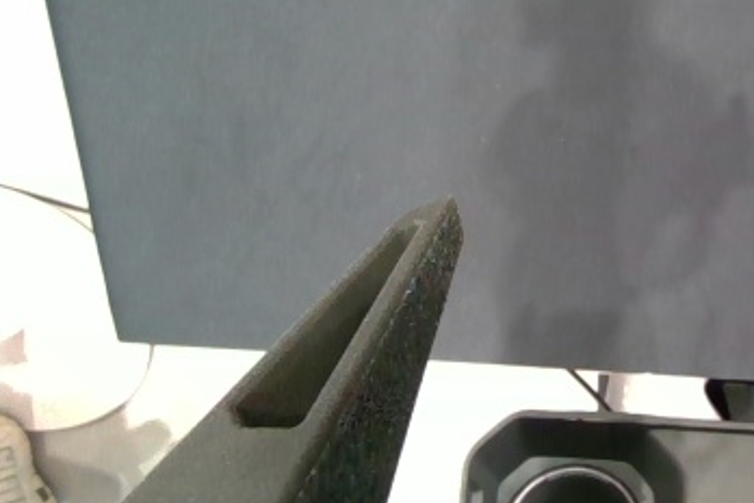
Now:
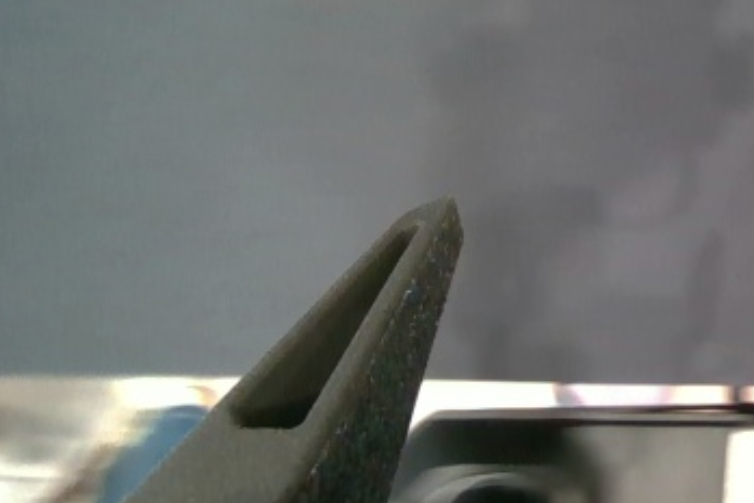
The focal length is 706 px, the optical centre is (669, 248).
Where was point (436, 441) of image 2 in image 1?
[523, 434]
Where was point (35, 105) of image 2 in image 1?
[245, 106]
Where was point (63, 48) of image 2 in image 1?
[274, 60]
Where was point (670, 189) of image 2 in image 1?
[751, 187]
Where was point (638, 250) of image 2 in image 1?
[721, 243]
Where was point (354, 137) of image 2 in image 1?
[489, 136]
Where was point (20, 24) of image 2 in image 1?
[246, 42]
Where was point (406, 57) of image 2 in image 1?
[538, 68]
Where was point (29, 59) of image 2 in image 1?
[247, 69]
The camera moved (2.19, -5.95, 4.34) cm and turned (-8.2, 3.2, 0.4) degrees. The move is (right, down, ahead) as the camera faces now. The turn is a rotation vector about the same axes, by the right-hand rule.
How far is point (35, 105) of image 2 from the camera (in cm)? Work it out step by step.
In image 1: (245, 106)
Lens distortion: too large to triangulate
Depth ≈ 27.7 cm
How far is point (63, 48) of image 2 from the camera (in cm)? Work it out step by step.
In image 1: (274, 60)
Lens distortion: small
Corrected for the turn = (274, 60) rotated by (8.2, -3.2, -0.4) degrees = (196, -59)
Disparity in x = 196 - 63 = 133 px
Pixels from centre = 196 - 669 = -473 px
Depth = (focal length * move right - pixels from centre * move ahead) / disparity = (706 * 2.19 - (-473) * 4.34) / 133 = (1546.14 - (-2052.82)) / 133 = 3598.96 / 133 = 27.1 cm
